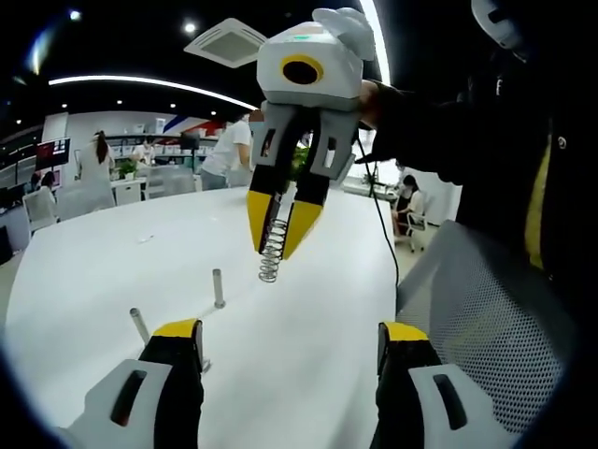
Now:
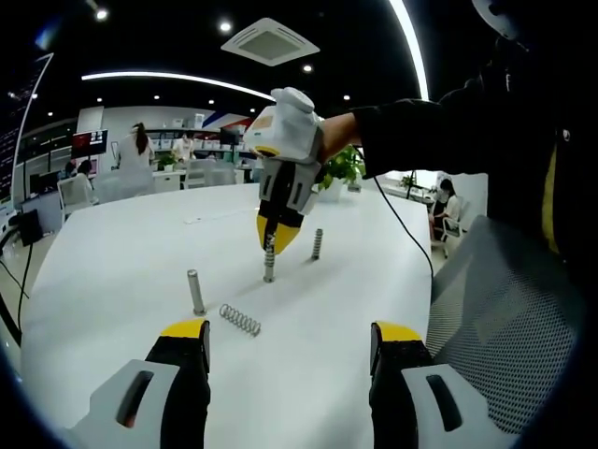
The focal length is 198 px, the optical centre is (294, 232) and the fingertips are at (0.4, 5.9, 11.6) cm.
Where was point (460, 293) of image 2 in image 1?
[427, 304]
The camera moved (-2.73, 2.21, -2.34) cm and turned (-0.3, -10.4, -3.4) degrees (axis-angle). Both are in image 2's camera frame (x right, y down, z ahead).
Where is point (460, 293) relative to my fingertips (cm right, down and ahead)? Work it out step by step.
Match in image 1: (427, 304)
Lens distortion: significant, but it mostly cancels in the depth
With the camera's turn undone = (427, 304) rotated by (0.3, 10.4, 3.4) degrees = (481, 324)
Shift in y = 324 − 293 = 31 px
Pixels from centre = 324 − 232 = 92 px
Depth = (focal length × move down − pixels from centre × move ahead) / shift = (198 × 2.21 − 92 × (-2.34)) / 31 = (437.58 − (-215.28)) / 31 = 652.86 / 31 = 21.1 cm
Right of the camera ≈ 25.1 cm
Down from the camera ≈ 9.2 cm
From the fingertips = (right, down, depth) − fingertips = (25.1, 9.2, 21.1) − (0.4, 5.9, 11.6) = (24.7, 3.3, 9.5) cm
Is that point where the fingertips would close? no
